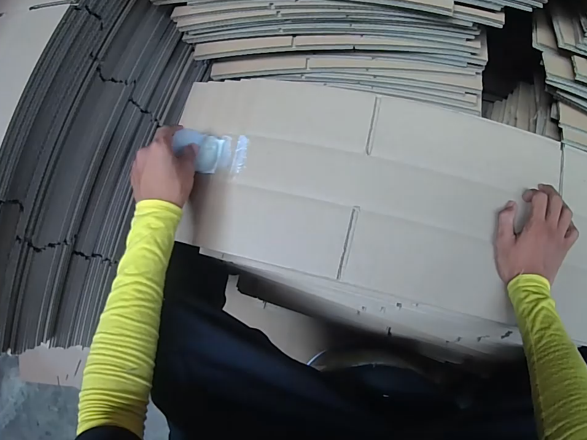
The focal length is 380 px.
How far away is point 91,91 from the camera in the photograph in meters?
0.513

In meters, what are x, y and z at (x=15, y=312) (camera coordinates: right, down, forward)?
(-0.425, 0.131, 0.448)

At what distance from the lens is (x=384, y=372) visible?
0.534 metres

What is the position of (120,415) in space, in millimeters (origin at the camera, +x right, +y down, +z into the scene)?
(-178, 198, 319)

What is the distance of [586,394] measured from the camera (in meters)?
0.240

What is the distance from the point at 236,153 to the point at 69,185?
277 mm

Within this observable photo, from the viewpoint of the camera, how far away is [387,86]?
61.6 cm

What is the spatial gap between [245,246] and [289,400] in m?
0.220

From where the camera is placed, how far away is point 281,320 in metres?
0.910

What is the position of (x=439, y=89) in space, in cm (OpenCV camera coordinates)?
(25.2, -23.0, 59.4)

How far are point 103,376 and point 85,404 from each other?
40 millimetres

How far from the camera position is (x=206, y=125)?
1.899 ft

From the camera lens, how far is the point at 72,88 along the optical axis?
46.0cm

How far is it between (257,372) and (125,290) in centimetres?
18.9

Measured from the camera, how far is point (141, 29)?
569 millimetres

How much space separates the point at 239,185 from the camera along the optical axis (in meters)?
0.536

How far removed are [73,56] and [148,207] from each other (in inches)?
10.21

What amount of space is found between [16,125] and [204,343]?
14.52 inches
